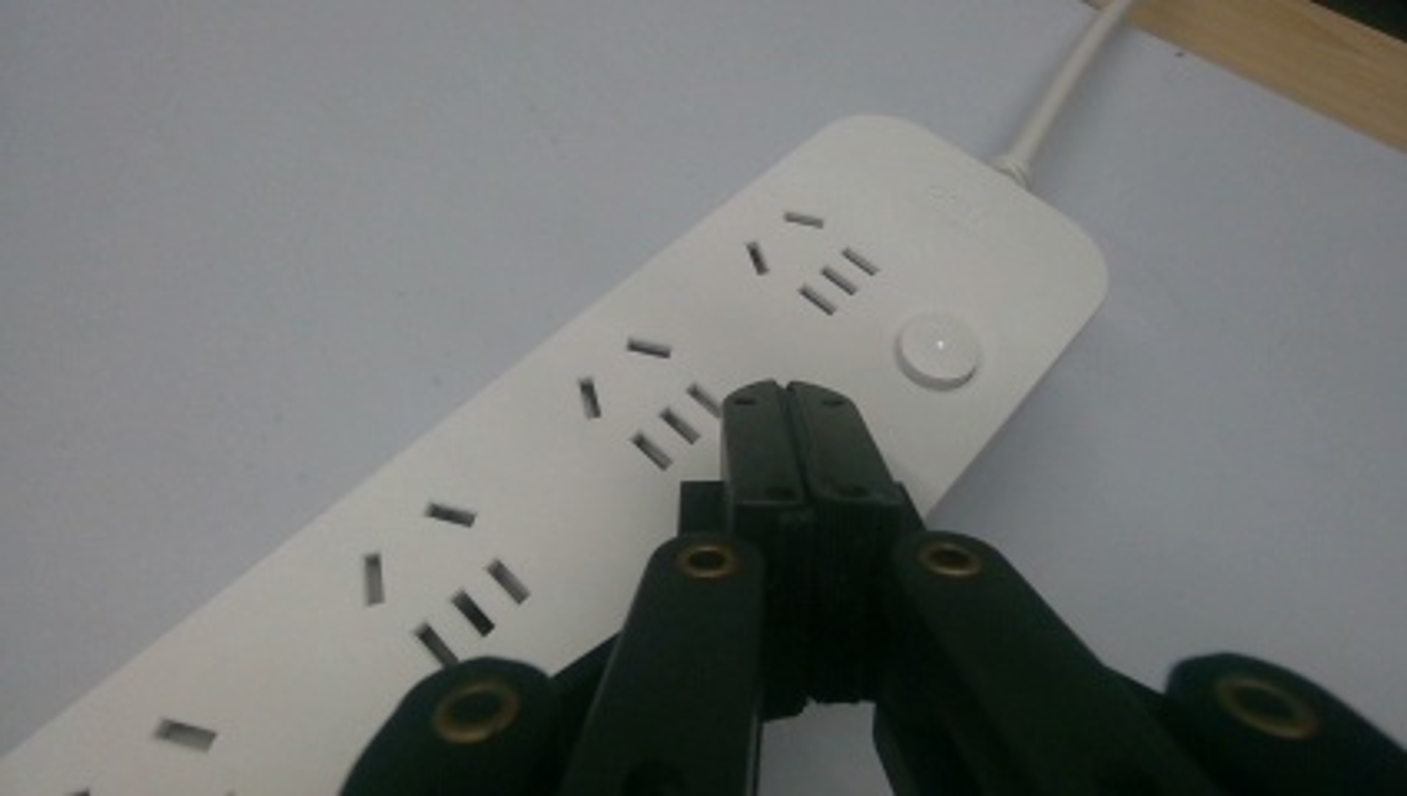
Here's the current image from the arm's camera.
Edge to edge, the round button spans 14 millimetres.
